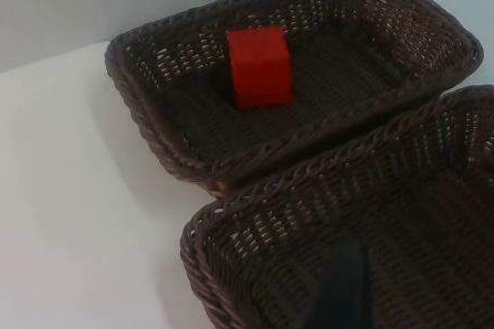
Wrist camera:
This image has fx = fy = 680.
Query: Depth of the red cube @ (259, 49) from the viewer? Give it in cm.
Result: 58.0 cm.
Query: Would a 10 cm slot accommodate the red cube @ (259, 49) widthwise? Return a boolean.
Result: True
